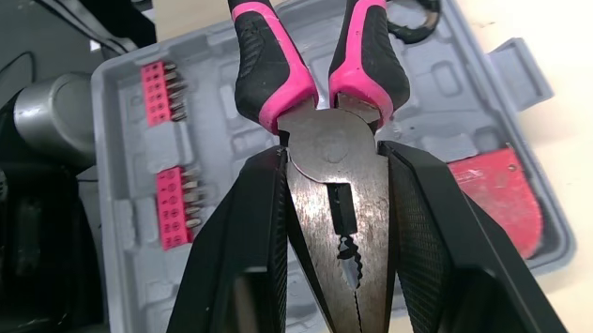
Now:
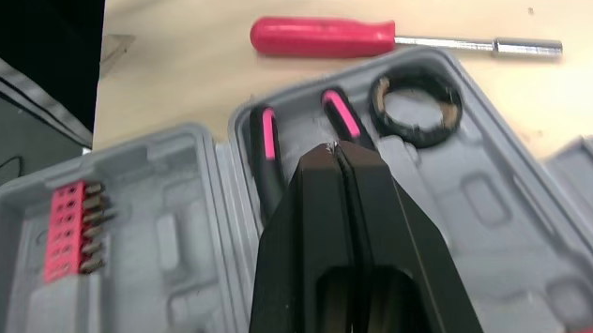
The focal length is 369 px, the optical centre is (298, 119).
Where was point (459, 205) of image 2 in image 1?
[428, 82]
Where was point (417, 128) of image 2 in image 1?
[406, 28]
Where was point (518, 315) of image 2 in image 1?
[453, 146]
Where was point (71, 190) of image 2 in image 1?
[154, 67]
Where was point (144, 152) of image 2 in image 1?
[205, 40]
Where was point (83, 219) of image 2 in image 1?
[167, 87]
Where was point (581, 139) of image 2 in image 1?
[513, 40]
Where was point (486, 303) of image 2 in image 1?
[436, 140]
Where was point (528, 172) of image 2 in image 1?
[477, 61]
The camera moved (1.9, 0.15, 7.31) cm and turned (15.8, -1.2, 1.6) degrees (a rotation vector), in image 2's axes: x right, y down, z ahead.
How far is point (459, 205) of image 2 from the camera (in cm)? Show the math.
Match in image 1: (428, 82)
Lens distortion: small
Without the rotation = (428, 82) rotated by (-15.8, 1.2, -1.6) degrees = (438, 181)
Parallax in y = 181 − 205 = -24 px
Pixels from centre = 181 − 119 = 62 px
Depth = (focal length × move down − pixels from centre × move ahead) / parallax = (369 × 0.15 − 62 × 7.31) / (-24) = (55.35 − 453.22) / (-24) = -397.87 / (-24) = 16.6 cm
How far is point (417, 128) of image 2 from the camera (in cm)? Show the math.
Match in image 1: (406, 28)
Lens distortion: small
Without the rotation = (406, 28) rotated by (-15.8, 1.2, -1.6) degrees = (410, 128)
Parallax in x = 410 − 417 = -7 px, too small to triangulate
Estimated depth ≈ 17.7 cm
